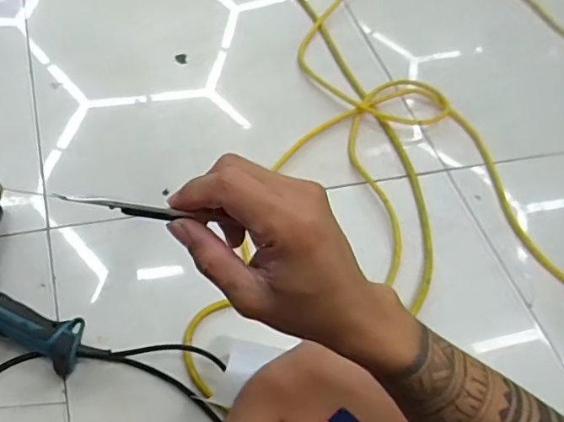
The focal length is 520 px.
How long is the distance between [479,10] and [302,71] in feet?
3.002

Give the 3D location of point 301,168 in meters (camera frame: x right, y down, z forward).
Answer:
(0.026, -0.063, 0.825)

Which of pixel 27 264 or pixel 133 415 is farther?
pixel 27 264

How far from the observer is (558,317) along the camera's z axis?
72.4cm

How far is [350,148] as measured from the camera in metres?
0.837

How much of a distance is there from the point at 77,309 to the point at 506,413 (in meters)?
0.474

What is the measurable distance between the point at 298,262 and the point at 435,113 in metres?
0.741

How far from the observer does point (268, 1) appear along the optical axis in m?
1.003

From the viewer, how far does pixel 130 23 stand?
0.954 metres

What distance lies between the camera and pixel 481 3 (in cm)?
161.1

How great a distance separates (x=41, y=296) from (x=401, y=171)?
21.64 inches

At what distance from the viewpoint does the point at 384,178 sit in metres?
0.841

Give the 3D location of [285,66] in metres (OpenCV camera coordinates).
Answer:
(0.001, -0.244, 0.924)

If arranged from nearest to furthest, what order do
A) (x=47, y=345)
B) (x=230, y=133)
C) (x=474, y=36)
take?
1. (x=47, y=345)
2. (x=230, y=133)
3. (x=474, y=36)

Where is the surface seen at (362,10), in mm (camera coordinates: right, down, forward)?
(278, -719, 2027)

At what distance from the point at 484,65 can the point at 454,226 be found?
102.1 cm

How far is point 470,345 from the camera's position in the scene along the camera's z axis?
76.6 cm

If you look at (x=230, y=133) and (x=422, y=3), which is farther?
(x=422, y=3)

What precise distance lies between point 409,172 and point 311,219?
604 mm

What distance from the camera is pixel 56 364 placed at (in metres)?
0.520

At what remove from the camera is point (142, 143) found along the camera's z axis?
0.734 metres

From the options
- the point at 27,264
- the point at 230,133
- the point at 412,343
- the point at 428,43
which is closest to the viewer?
the point at 412,343

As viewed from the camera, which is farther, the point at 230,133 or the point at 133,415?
the point at 230,133
